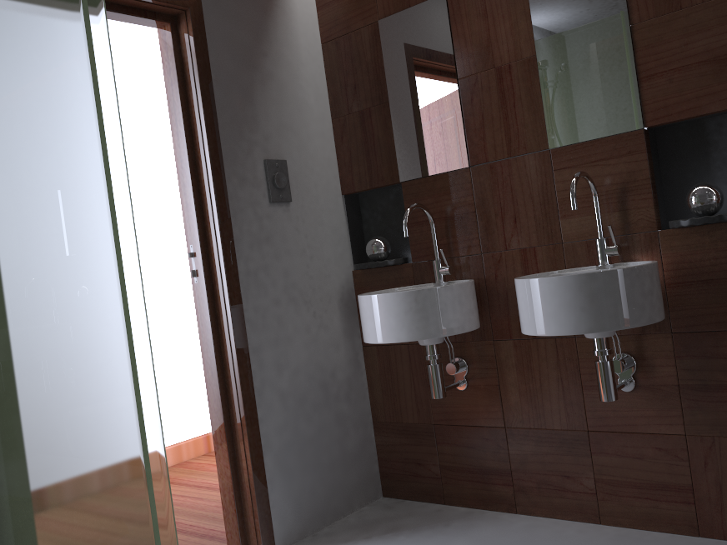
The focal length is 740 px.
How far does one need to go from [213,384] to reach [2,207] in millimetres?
1445

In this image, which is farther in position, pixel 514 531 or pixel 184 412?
pixel 184 412

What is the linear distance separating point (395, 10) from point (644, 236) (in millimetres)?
1275

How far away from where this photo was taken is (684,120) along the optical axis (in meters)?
2.23

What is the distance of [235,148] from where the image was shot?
266 cm

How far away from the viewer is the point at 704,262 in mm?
2187

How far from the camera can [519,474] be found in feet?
8.73

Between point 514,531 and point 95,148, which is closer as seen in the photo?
point 95,148

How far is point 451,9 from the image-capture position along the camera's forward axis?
2.66 m

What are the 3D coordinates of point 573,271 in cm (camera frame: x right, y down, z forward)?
(68, 0, 240)

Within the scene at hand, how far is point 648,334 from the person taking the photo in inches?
91.1

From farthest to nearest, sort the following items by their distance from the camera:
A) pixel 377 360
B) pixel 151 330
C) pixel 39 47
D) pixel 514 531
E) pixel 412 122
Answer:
pixel 151 330
pixel 377 360
pixel 412 122
pixel 514 531
pixel 39 47

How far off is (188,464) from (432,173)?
7.61ft

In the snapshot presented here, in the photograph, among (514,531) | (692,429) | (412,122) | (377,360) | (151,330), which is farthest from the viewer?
(151,330)

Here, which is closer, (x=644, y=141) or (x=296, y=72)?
(x=644, y=141)

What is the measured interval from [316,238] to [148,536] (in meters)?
1.66

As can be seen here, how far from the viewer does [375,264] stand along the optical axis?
287cm

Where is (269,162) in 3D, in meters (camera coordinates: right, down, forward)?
(-0.35, -0.41, 2.77)

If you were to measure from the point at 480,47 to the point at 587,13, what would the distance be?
0.40m

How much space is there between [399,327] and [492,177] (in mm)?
648

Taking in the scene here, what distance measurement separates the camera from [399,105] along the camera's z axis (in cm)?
284

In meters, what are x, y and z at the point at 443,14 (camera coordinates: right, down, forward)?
(0.29, -0.94, 2.67)

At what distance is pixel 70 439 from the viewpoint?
4.36 feet
